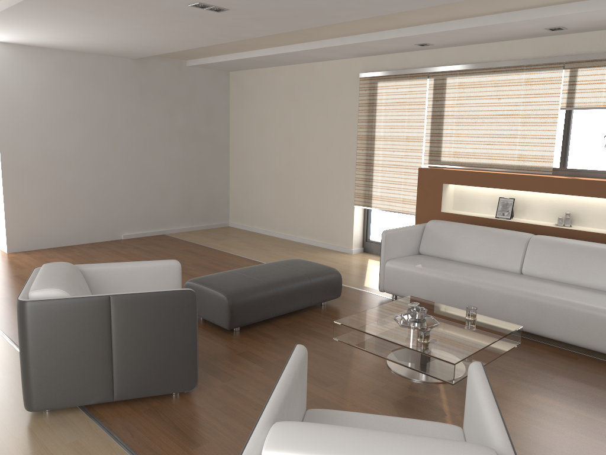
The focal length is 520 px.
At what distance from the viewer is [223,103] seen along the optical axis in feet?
27.6

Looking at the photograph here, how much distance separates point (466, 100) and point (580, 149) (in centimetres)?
123

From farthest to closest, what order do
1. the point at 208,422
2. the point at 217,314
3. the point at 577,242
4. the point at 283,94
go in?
1. the point at 283,94
2. the point at 577,242
3. the point at 217,314
4. the point at 208,422

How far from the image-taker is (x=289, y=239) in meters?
7.79

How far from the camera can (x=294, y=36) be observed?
5.74 metres

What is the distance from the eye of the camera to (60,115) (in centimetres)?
670

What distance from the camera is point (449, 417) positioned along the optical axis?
9.56 ft

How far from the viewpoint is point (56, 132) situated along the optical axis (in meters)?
6.70

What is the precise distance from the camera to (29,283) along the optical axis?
2.96m

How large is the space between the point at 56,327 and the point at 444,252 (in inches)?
143

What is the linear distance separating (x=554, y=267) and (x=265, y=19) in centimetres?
326

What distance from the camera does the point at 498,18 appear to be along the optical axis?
4.48 metres

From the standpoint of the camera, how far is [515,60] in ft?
17.0

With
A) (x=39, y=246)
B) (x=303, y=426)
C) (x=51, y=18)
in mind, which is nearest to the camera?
(x=303, y=426)

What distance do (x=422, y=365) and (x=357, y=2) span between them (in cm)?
264

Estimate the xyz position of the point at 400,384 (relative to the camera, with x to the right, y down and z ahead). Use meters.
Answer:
(0.61, 0.99, 3.29)

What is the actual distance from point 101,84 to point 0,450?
5541mm

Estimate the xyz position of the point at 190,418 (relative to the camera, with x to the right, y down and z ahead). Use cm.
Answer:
(-61, 103, 284)

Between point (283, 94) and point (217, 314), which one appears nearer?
point (217, 314)

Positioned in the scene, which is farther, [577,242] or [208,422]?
[577,242]

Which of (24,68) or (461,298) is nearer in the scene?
(461,298)

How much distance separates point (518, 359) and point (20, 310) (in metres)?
3.19

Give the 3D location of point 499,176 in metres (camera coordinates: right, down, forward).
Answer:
(2.00, -0.52, 5.34)
